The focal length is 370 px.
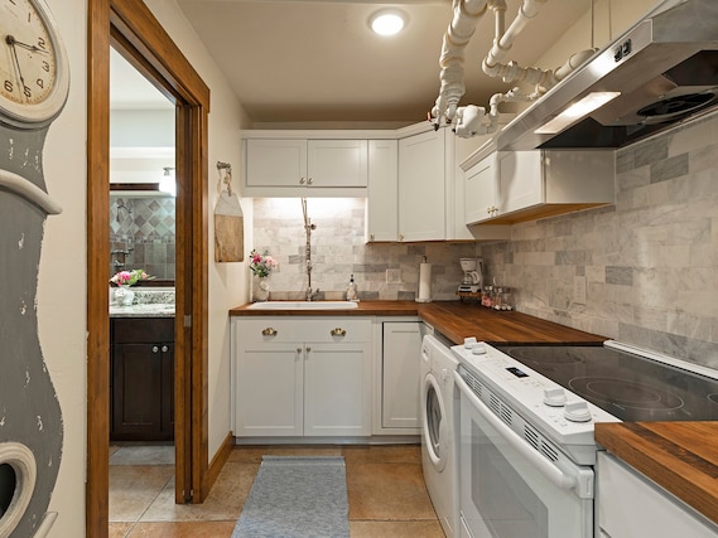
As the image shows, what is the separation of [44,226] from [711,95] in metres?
1.84

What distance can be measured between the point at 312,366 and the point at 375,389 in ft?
1.51

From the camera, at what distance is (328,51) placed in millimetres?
2131

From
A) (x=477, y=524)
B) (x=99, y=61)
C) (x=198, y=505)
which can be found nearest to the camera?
(x=99, y=61)

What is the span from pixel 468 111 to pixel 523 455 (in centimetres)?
142

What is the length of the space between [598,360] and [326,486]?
1.56m

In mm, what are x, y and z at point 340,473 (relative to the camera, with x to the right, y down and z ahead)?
(-115, 1229, 2251)

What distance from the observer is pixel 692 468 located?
605 millimetres

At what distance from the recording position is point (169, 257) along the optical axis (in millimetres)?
3063

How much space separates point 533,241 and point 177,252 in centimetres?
206

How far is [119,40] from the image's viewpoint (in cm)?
138

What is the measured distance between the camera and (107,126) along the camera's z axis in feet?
3.75

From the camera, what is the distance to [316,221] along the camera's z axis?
314 centimetres

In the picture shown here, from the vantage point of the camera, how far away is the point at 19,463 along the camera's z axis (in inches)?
32.4

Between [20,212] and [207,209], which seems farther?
[207,209]

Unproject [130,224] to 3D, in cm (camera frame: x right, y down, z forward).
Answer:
(-189, -37, 307)

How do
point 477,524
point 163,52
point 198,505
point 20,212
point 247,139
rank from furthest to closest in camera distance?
1. point 247,139
2. point 198,505
3. point 163,52
4. point 477,524
5. point 20,212

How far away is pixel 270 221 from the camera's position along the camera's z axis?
3.14 metres

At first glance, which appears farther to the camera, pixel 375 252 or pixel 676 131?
pixel 375 252

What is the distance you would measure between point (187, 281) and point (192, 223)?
0.31 m

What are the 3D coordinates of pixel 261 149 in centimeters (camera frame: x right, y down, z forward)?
(-74, -91, 283)

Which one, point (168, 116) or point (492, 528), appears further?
point (168, 116)

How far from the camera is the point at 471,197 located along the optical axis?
253 centimetres
